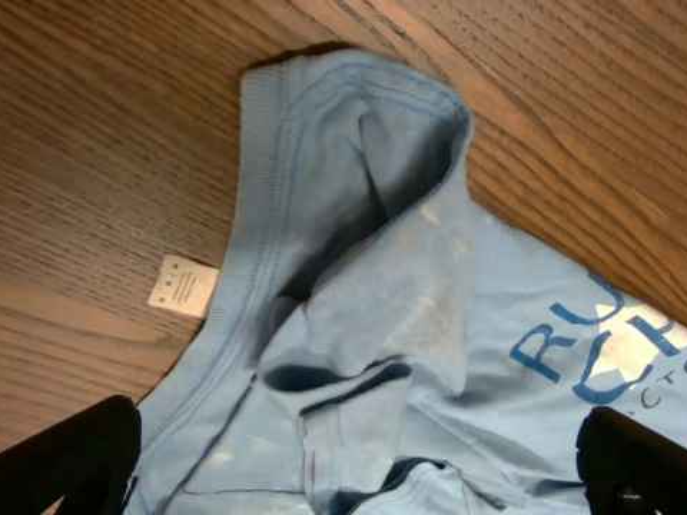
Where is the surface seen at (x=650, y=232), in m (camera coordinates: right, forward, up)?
(0.151, 0.221, 0.012)

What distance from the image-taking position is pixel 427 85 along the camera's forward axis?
0.158 metres

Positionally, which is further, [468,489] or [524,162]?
[468,489]

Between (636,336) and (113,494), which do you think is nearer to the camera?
(113,494)

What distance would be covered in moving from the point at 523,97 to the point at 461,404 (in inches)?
5.93

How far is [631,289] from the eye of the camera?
237 millimetres

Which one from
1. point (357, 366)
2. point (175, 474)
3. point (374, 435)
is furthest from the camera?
point (175, 474)

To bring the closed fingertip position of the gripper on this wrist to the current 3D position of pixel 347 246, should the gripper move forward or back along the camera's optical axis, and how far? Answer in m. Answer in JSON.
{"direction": "forward", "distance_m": 0.096}

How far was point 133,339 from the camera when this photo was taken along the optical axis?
0.679 feet

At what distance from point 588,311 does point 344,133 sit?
0.158 meters

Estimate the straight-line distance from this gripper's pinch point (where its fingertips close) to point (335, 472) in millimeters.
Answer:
174

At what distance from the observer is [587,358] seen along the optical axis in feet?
0.814

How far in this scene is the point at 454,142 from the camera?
0.162 m

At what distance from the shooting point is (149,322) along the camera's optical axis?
20.3 cm

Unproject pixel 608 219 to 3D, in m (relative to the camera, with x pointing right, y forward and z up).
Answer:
(0.125, 0.213, 0.018)

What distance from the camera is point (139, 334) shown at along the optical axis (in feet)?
0.674

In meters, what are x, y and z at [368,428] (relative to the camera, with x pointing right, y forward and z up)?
(0.012, 0.213, -0.079)

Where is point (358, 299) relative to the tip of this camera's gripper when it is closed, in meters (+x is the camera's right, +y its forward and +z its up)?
(0.003, 0.087, 0.017)

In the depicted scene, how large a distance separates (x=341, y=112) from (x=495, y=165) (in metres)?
0.071

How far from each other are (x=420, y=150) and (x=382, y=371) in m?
0.098

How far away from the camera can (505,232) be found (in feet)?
0.671

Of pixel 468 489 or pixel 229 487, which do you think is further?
pixel 468 489

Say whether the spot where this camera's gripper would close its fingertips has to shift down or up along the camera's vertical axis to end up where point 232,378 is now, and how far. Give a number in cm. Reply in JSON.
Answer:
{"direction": "down", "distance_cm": 2.3}

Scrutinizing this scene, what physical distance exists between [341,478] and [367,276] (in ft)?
0.443

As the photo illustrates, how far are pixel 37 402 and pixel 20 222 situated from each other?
0.299 ft

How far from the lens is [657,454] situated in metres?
0.070

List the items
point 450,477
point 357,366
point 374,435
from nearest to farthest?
point 357,366 → point 374,435 → point 450,477
